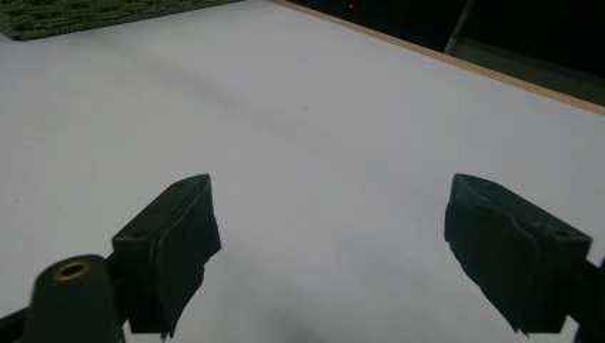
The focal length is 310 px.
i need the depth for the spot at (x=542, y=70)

135 centimeters

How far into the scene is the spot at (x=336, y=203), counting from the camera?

19 centimeters

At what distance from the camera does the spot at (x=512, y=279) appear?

7 centimeters

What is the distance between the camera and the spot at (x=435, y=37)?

152 centimeters

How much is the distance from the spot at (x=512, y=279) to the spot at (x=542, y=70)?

170 centimeters

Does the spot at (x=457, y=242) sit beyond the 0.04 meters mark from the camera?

yes

